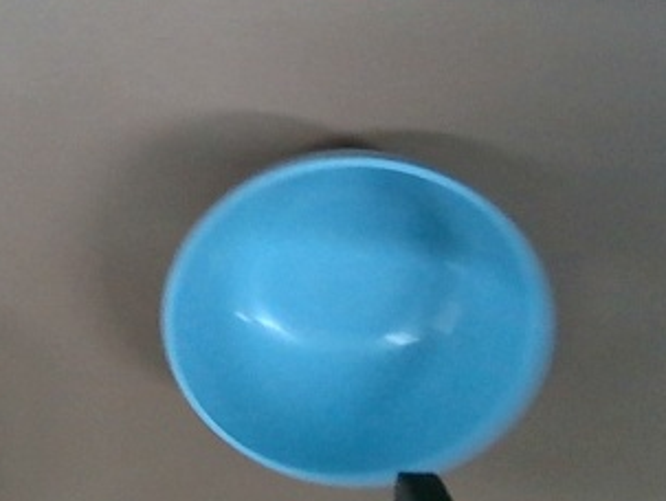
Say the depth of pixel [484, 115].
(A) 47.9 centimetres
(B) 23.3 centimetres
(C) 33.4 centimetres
C

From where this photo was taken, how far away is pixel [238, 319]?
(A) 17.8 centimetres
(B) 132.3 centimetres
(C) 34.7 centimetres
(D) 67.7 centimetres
C

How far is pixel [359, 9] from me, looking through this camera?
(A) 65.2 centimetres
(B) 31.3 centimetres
B

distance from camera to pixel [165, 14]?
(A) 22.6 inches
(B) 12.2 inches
B

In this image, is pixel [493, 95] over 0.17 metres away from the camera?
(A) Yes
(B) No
A

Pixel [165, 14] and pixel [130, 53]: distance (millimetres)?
21 millimetres

